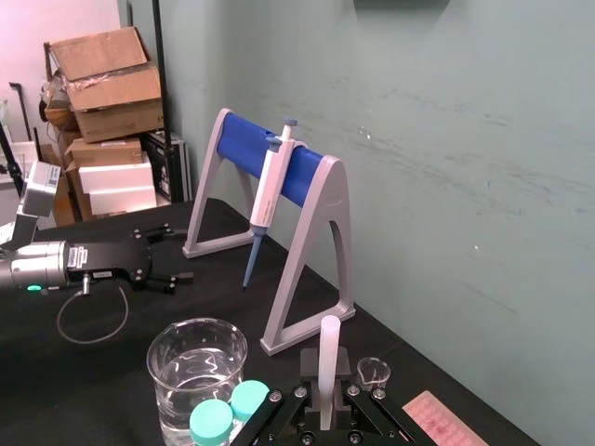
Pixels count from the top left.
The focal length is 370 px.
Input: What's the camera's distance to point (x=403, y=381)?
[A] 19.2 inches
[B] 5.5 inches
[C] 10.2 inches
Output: A
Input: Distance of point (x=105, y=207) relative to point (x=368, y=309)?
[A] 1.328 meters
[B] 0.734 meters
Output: A
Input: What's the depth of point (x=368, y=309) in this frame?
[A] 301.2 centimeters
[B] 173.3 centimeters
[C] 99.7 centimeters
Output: C
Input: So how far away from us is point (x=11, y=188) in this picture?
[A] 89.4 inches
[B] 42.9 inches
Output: B
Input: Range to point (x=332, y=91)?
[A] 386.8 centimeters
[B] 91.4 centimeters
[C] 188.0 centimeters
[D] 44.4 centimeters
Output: B
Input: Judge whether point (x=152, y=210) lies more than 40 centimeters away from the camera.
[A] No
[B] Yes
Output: B
